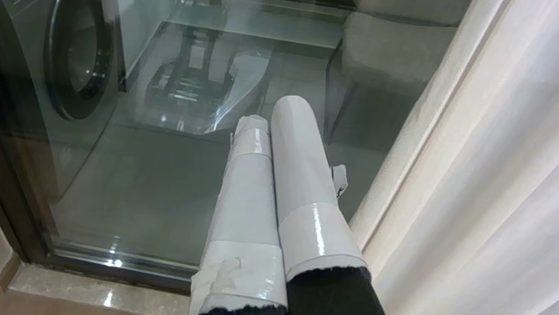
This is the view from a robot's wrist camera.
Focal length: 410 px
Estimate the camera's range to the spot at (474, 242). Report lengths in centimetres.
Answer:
I'd estimate 66.7 centimetres.
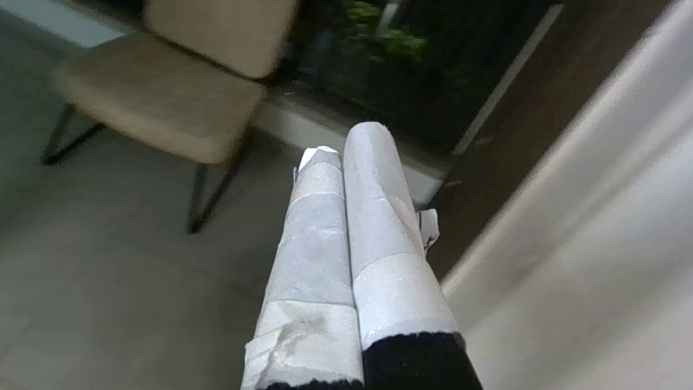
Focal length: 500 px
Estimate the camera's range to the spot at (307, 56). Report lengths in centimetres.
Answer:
I'd estimate 226.8 centimetres.
